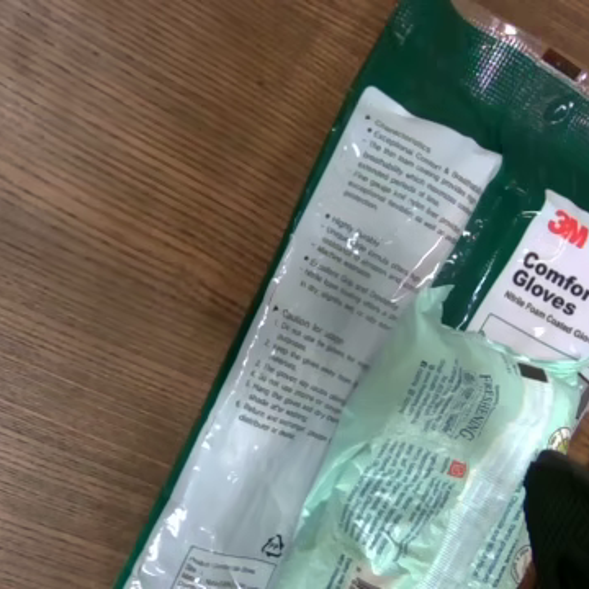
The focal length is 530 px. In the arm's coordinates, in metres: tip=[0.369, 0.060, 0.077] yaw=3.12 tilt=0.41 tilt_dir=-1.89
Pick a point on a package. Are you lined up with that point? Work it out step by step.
Package: pixel (470, 131)
Going straight down, the gripper lands at: (220, 377)
Gap right in the picture ≈ 0.084 m
Gap up in the picture ≈ 0.085 m
Picture right, in the arm's axes = (cos(yaw), sin(yaw)) = (cos(3.12), sin(3.12)) = (-1.000, 0.022)
Picture up, in the arm's axes = (-sin(yaw), cos(yaw)) = (-0.022, -1.000)
Move = gap right × picture right + gap up × picture up = 0.084 × (-1.000, 0.022) + 0.085 × (-0.022, -1.000) = (-0.086, -0.083) m
New position = tip + move = (0.369, 0.060) + (-0.086, -0.083) = (0.283, -0.023) m
Length of the move = √((-0.086)² + (-0.083)²) = 0.120 m
Lined up (within 0.02 m)? 0.120 ≥ 0.02, so no
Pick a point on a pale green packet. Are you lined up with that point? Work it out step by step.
Pale green packet: pixel (455, 409)
Going straight down, the gripper lands at: (220, 377)
Gap right in the picture ≈ 0.065 m
Gap up in the picture ≈ -0.002 m
Picture right, in the arm's axes = (cos(yaw), sin(yaw)) = (cos(3.12), sin(3.12)) = (-1.000, 0.022)
Picture up, in the arm's axes = (-sin(yaw), cos(yaw)) = (-0.022, -1.000)
Move = gap right × picture right + gap up × picture up = 0.065 × (-1.000, 0.022) + (-0.002) × (-0.022, -1.000) = (-0.065, 0.003) m
New position = tip + move = (0.369, 0.060) + (-0.065, 0.003) = (0.304, 0.063) m
Length of the move = √((-0.065)² + 0.003²) = 0.065 m
Lined up (within 0.02 m)? 0.065 ≥ 0.02, so no
